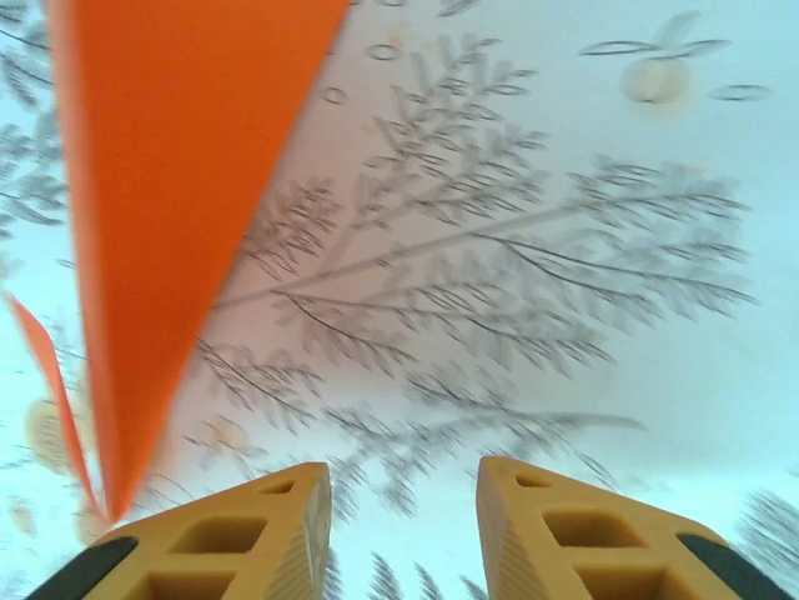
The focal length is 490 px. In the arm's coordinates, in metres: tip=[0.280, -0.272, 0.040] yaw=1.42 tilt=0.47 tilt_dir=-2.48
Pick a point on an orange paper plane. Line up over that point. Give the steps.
Orange paper plane: pixel (164, 188)
Spot straight below the gripper: (447, 425)
Error right in the image ≈ -0.079 m
Error up in the image ≈ 0.062 m
Image right, in the arm's axes = (cos(yaw), sin(yaw)) = (cos(1.42), sin(1.42)) = (0.150, 0.989)
Image up, in the arm's axes = (-sin(yaw), cos(yaw)) = (-0.989, 0.150)
Move = error right × image right + error up × image up = -0.079 × (0.150, 0.989) + 0.062 × (-0.989, 0.150) = (-0.073, -0.069) m
Target = tip + move = (0.280, -0.272) + (-0.073, -0.069) = (0.207, -0.341) m
Distance to move = √((-0.073)² + (-0.069)²) = 0.100 m
Lined up before moving (within 0.02 m)? 0.100 ≥ 0.02, so no
